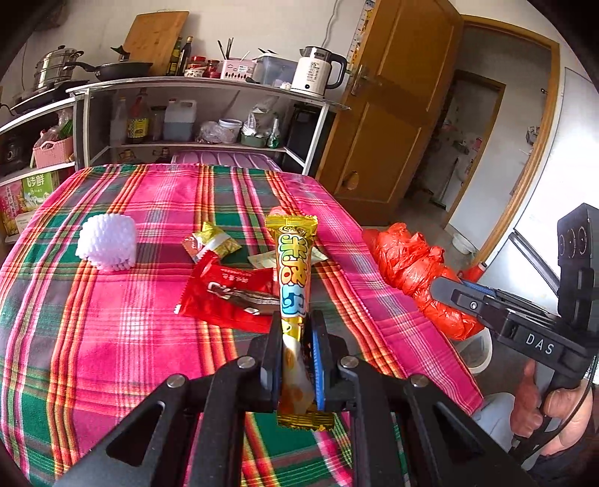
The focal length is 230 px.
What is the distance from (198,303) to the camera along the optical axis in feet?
0.622

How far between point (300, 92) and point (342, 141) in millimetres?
378

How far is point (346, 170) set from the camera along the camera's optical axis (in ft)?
3.899

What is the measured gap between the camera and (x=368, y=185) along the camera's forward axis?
52.35 inches

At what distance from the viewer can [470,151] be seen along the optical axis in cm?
250.7

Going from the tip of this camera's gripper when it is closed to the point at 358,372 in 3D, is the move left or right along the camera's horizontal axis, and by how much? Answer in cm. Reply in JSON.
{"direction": "right", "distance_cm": 2.2}

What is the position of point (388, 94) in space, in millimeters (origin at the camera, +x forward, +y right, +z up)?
(929, 493, 866)

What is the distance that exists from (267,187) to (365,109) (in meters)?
0.915

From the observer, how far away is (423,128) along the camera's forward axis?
1.171 metres

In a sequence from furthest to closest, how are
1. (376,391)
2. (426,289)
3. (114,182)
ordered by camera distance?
(114,182), (426,289), (376,391)

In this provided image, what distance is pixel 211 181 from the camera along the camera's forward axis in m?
0.390

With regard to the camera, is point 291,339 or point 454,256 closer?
point 291,339

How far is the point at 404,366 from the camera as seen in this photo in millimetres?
191

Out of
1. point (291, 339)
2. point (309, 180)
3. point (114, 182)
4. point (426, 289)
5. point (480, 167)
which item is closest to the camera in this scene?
point (291, 339)

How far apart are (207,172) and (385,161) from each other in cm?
118.4

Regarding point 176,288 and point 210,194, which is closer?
point 176,288

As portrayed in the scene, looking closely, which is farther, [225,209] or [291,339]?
[225,209]

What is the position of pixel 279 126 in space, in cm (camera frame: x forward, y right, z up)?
(114.6, -9.3, 73.8)

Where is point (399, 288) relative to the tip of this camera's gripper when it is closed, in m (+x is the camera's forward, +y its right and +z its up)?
(0.044, 0.085, 0.010)

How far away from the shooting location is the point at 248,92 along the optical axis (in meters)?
1.021

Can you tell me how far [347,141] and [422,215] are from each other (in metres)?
1.700

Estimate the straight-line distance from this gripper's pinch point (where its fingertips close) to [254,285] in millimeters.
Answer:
92

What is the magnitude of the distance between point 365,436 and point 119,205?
1.226 ft

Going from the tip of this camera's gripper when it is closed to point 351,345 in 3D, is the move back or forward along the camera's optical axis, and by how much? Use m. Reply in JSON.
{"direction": "forward", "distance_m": 0.069}

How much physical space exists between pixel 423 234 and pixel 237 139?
172.8 cm

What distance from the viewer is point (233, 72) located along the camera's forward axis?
0.718m

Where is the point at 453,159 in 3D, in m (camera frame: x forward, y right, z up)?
(2.751, 2.477, 1.549)
